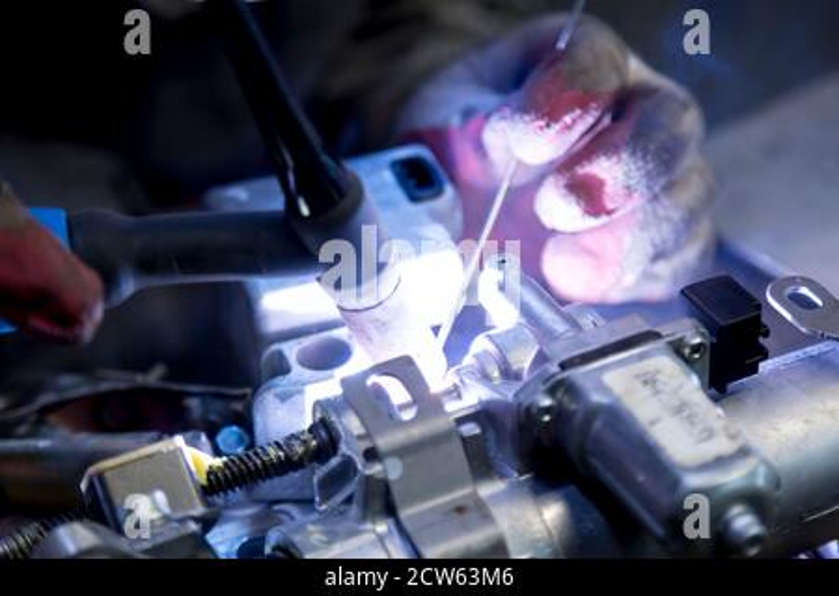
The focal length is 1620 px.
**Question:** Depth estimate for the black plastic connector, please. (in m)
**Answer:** 0.456

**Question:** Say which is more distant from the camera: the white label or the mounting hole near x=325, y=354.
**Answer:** mounting hole

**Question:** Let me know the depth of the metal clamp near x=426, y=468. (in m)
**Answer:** 0.420

